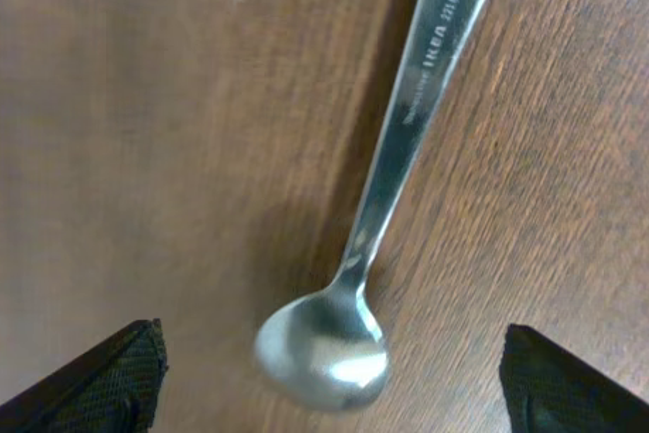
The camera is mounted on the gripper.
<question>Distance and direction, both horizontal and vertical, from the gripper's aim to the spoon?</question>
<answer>left by 0.2 centimeters and down by 3.9 centimeters</answer>
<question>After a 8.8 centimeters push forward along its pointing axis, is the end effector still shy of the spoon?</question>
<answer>no</answer>
